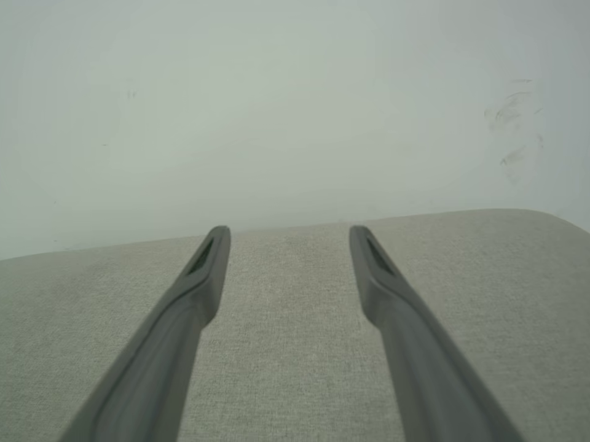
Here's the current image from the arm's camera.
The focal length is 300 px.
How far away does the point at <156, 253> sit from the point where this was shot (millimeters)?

Maybe 475 mm.

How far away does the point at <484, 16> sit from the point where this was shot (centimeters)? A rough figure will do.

Estimated at 51 cm.

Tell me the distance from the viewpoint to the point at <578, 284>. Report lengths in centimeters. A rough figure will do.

Depth: 30 cm.

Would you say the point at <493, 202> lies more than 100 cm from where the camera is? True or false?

False

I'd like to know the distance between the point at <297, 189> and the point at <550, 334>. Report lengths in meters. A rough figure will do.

Roughly 0.50 m in a straight line.

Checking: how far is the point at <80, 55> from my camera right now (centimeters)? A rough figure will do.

Maybe 58 cm.

